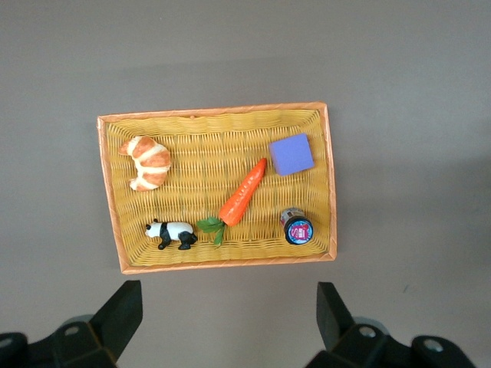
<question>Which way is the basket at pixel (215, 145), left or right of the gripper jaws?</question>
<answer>Left, I think.</answer>
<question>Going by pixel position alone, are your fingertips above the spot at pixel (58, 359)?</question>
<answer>Yes.</answer>
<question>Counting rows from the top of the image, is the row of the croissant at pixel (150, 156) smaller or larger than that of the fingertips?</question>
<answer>The row number is smaller for the croissant at pixel (150, 156).</answer>
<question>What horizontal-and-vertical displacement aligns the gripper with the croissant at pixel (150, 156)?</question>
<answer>Move 6.3 inches left and 3.3 inches up to align with the croissant at pixel (150, 156).</answer>
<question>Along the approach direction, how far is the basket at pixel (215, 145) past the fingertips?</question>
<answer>Around 16.4 inches to go.</answer>
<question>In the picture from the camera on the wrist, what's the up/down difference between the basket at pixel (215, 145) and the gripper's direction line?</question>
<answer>That's 4.2 inches up, gripper frame.</answer>
